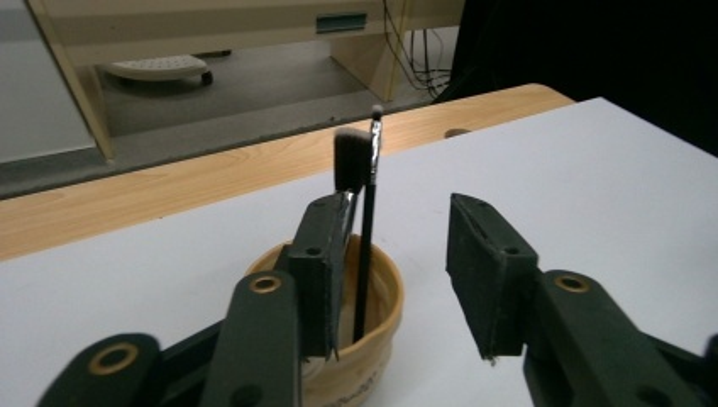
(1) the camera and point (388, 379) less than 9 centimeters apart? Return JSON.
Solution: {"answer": false}
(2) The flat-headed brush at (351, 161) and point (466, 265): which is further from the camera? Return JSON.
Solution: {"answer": "flat-headed brush at (351, 161)"}
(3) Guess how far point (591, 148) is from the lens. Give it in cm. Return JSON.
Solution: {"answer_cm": 43}
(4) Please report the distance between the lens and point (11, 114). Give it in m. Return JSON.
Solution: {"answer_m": 1.02}
